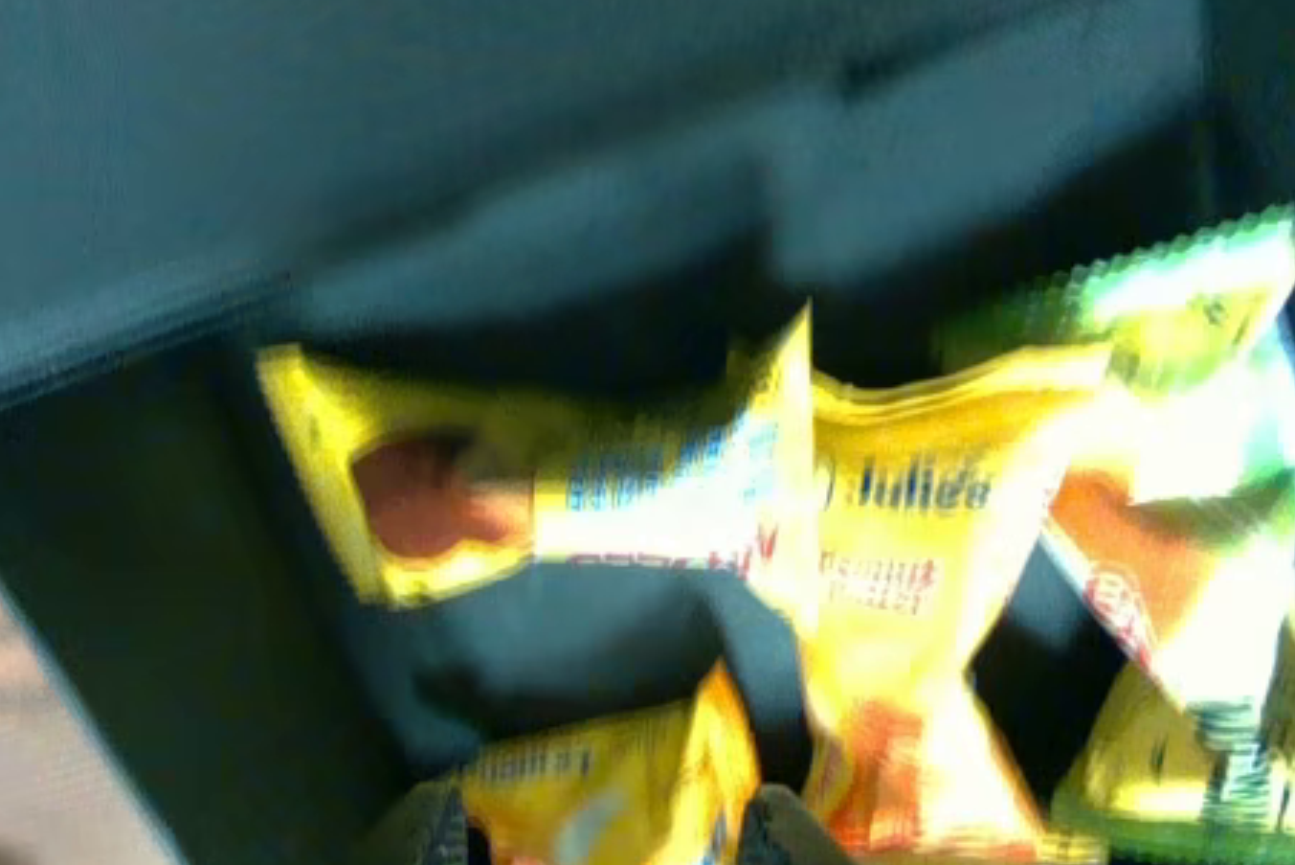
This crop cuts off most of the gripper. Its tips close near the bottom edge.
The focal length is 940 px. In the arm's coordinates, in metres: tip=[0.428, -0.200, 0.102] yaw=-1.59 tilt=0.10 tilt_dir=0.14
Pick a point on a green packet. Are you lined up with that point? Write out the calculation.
Green packet: pixel (1261, 806)
Spot straight below the gripper: (597, 569)
Offset right in the image ≈ 0.118 m
Offset up in the image ≈ -0.041 m
Image right, in the arm's axes = (cos(yaw), sin(yaw)) = (cos(-1.59), sin(-1.59)) = (-0.019, -1.000)
Image up, in the arm's axes = (-sin(yaw), cos(yaw)) = (1.000, -0.019)
Move = offset right · image right + offset up · image up = 0.118 · (-0.019, -1.000) + (-0.041) · (1.000, -0.019) = (-0.043, -0.117) m
Goal = tip + move = (0.428, -0.200) + (-0.043, -0.117) = (0.385, -0.317) m
Distance to move = √((-0.043)² + (-0.117)²) = 0.125 m
Lined up (within 0.02 m)? 0.125 ≥ 0.02, so no
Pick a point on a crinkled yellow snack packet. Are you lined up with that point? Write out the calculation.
Crinkled yellow snack packet: pixel (463, 481)
Spot straight below the gripper: (597, 569)
Offset right in the image ≈ -0.023 m
Offset up in the image ≈ 0.013 m
Image right, in the arm's axes = (cos(yaw), sin(yaw)) = (cos(-1.59), sin(-1.59)) = (-0.019, -1.000)
Image up, in the arm's axes = (-sin(yaw), cos(yaw)) = (1.000, -0.019)
Move = offset right · image right + offset up · image up = -0.023 · (-0.019, -1.000) + 0.013 · (1.000, -0.019) = (0.013, 0.023) m
Goal = tip + move = (0.428, -0.200) + (0.013, 0.023) = (0.441, -0.177) m
Distance to move = √(0.013² + 0.023²) = 0.026 m
Lined up (within 0.02 m)? 0.026 ≥ 0.02, so no
